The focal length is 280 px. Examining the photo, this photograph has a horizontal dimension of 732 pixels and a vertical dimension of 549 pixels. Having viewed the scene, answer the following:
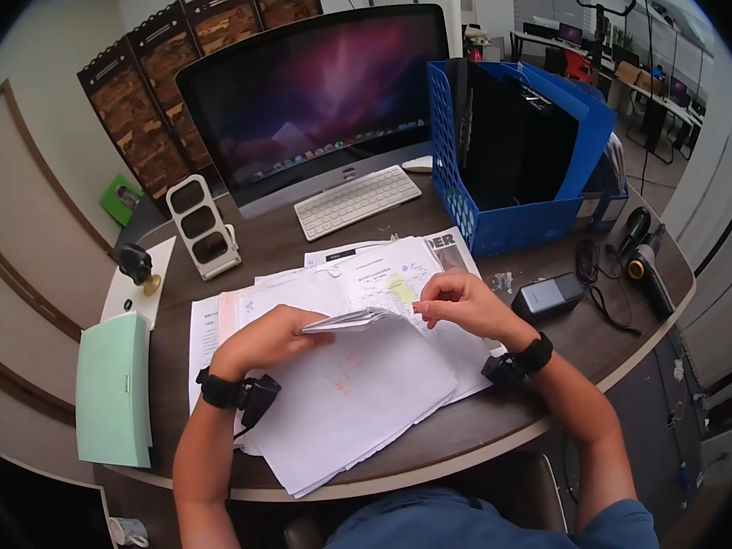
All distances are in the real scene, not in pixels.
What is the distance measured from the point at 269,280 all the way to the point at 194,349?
211 millimetres

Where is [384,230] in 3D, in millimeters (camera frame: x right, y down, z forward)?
(38, -91, 579)

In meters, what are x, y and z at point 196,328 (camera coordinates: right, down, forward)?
(-0.343, 0.109, 0.490)

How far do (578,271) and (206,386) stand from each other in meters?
0.640

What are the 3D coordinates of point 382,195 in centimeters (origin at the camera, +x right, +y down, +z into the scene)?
(3.8, -18.1, 62.5)

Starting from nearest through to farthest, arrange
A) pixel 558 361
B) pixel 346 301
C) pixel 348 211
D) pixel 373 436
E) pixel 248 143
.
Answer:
pixel 558 361, pixel 373 436, pixel 346 301, pixel 348 211, pixel 248 143

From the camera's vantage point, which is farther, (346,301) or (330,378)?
(346,301)

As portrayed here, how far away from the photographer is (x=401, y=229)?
578mm

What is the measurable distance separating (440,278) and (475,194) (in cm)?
35.1

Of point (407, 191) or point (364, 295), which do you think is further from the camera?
point (407, 191)

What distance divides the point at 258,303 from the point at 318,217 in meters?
0.241

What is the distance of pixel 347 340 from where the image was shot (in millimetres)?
364

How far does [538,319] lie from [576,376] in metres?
0.170

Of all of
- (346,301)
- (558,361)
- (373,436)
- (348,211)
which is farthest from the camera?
(348,211)

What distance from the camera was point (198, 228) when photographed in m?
0.536

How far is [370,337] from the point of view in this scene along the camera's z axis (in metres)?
0.362

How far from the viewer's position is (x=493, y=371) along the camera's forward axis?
314mm

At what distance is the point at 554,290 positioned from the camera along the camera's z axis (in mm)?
387

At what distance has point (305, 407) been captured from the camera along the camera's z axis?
1.156ft

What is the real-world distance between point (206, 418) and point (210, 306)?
12.33 inches

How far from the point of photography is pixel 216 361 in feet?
0.897

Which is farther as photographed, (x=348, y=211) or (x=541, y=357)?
(x=348, y=211)

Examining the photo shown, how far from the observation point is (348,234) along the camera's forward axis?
584 millimetres
